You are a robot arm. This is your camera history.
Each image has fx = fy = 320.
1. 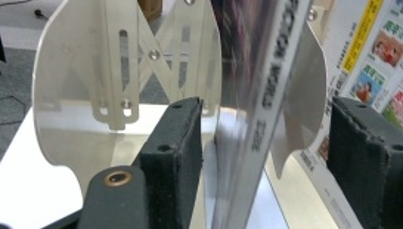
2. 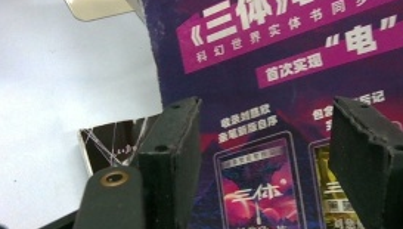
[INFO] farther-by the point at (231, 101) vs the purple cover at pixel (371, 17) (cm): 3.4
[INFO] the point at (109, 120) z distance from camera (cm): 22.1
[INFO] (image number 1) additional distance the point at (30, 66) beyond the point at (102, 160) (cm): 118.7
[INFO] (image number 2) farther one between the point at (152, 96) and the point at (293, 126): point at (152, 96)
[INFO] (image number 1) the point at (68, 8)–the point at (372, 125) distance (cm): 15.6
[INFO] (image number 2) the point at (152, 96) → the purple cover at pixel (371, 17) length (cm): 15.7
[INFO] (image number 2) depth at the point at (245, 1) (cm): 14.3
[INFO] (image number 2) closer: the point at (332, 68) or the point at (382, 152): point at (382, 152)
